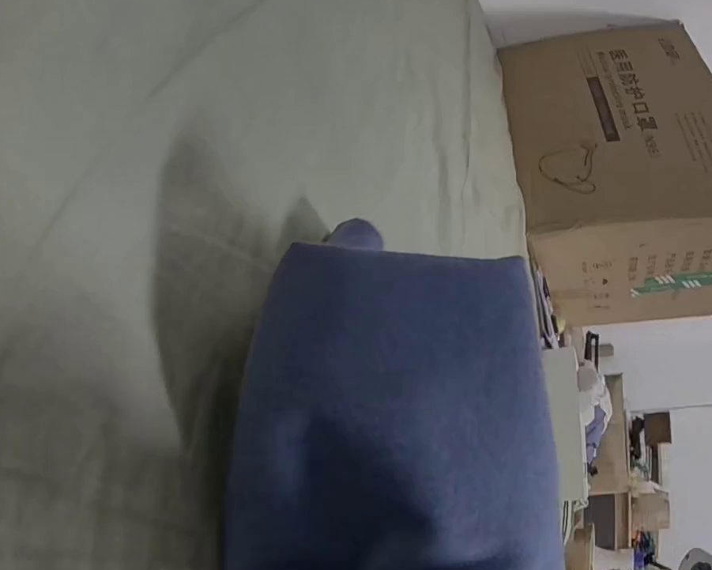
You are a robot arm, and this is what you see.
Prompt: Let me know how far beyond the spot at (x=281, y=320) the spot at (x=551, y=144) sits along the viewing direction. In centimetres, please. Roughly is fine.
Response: 76

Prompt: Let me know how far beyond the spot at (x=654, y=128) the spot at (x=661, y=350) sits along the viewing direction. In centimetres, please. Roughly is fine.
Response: 172

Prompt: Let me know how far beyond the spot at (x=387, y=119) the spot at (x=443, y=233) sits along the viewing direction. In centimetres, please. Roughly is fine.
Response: 5

